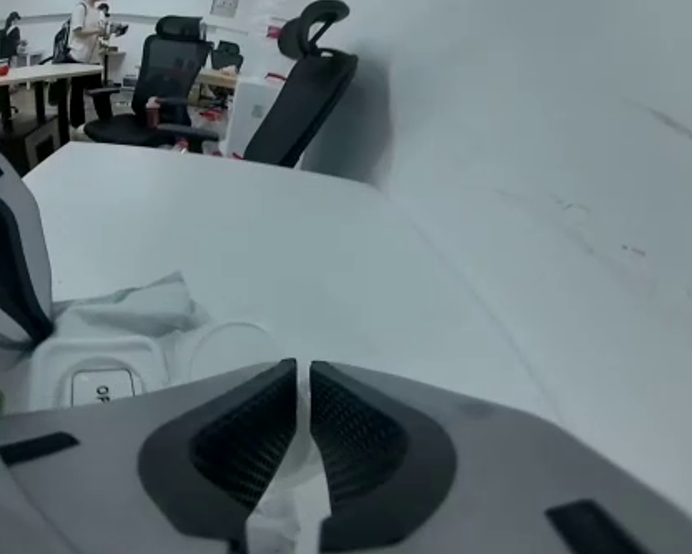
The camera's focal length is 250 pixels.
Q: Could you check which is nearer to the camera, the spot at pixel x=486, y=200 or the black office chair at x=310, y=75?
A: The closer one is the spot at pixel x=486, y=200.
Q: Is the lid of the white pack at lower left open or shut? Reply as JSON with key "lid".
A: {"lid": "shut"}
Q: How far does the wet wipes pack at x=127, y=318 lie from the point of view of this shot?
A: The camera is 10.7 centimeters from the wet wipes pack at x=127, y=318.
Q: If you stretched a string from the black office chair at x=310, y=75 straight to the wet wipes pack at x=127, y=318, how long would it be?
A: They're about 74.7 centimeters apart.
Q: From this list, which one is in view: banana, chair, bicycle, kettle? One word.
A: chair
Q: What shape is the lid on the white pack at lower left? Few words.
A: rounded rectangle
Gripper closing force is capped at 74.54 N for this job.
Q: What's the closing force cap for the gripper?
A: The gripper closing force is capped at 74.54 N.
